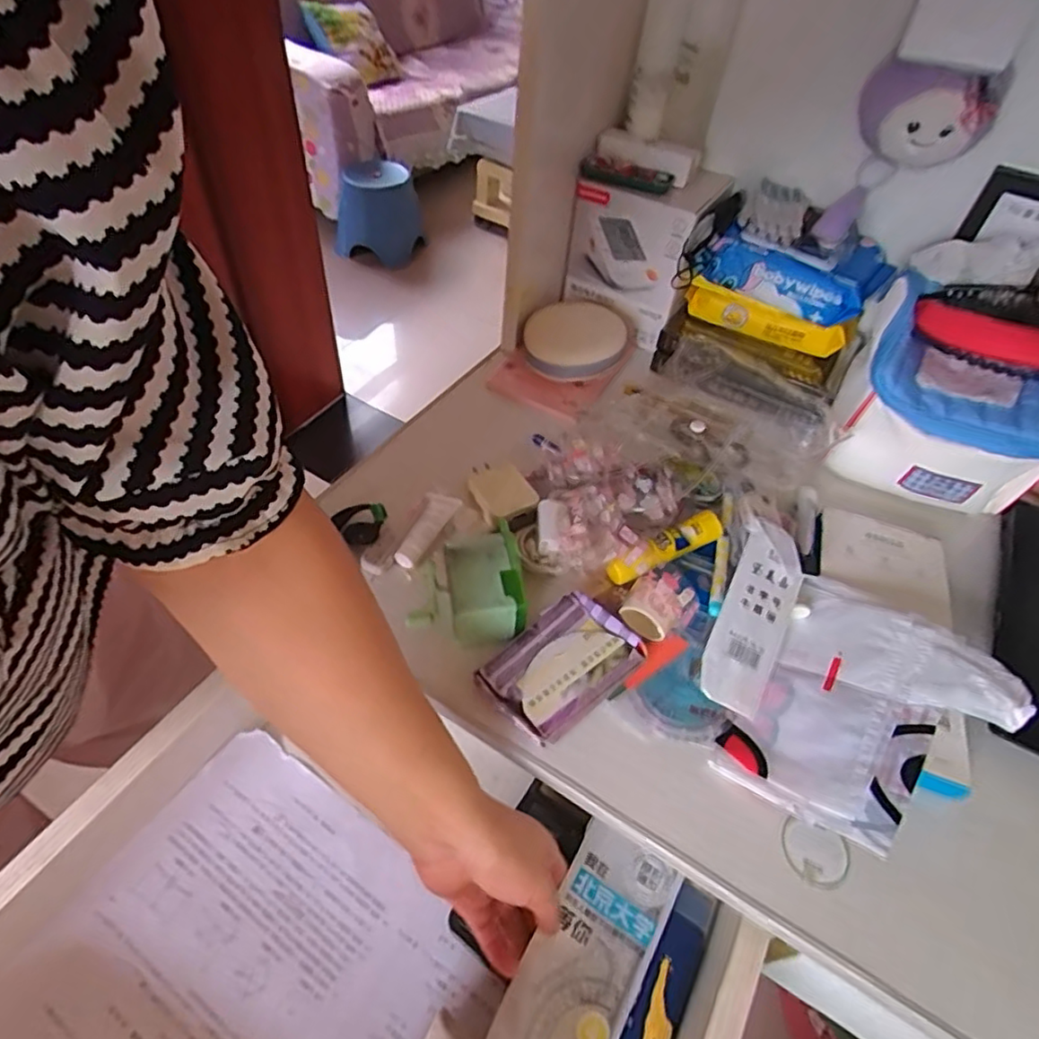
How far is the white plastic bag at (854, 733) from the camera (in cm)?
41.1
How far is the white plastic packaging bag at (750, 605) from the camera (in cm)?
45.0
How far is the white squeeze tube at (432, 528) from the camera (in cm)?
50.7
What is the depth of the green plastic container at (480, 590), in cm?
45.5
